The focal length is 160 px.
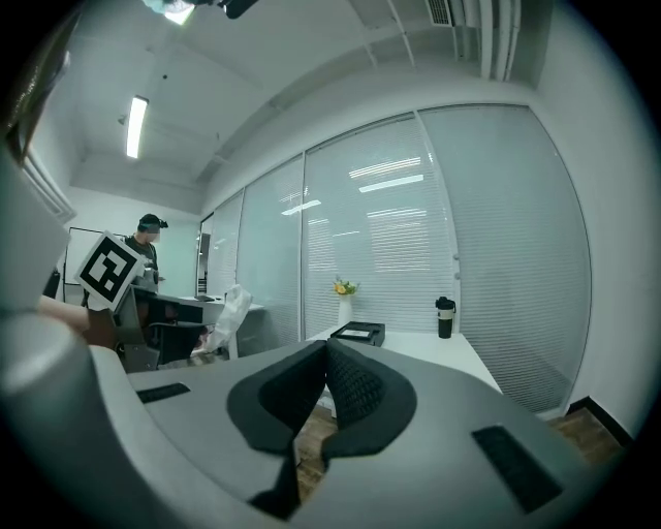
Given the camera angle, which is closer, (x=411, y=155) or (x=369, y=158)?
(x=411, y=155)

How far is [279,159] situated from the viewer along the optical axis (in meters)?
1.596

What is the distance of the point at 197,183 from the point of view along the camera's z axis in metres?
2.887

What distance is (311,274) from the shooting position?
122.4cm

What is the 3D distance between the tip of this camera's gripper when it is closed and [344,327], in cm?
71.5

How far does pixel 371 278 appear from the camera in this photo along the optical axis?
0.989 m

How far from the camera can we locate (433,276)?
2.641 ft

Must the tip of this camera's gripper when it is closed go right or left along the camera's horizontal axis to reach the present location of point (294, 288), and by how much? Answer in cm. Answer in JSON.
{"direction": "left", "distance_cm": 30.0}

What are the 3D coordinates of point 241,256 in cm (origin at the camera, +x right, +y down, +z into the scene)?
(-110.4, -6.6, 175.9)

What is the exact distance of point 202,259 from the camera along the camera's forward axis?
2.786 metres

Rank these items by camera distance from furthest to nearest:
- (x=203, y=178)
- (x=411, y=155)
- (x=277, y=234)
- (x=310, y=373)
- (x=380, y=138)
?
1. (x=203, y=178)
2. (x=277, y=234)
3. (x=380, y=138)
4. (x=411, y=155)
5. (x=310, y=373)

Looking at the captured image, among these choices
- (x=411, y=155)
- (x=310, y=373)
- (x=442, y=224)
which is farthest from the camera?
(x=411, y=155)

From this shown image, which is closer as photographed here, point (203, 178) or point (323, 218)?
point (323, 218)

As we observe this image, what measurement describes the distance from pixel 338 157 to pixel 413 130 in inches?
25.63

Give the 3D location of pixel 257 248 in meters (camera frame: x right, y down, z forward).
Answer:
(-0.797, -0.148, 1.595)

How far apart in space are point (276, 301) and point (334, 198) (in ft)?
3.402

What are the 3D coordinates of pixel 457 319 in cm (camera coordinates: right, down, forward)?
(68.9, 31.6, 69.0)

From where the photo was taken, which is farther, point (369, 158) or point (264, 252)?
point (264, 252)

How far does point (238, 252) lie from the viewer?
1.807 metres

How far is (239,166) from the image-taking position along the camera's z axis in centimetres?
216.1

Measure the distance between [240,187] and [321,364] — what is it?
2.611 meters

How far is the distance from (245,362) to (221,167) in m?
4.068

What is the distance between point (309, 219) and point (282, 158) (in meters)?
0.968

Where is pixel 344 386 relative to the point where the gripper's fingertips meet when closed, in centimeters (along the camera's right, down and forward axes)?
(1.5, 2.2, -2.7)

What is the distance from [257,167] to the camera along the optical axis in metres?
1.827

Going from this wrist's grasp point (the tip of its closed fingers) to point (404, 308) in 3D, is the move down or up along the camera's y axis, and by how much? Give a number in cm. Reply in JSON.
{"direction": "down", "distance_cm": 22.6}

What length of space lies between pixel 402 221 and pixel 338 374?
998 mm
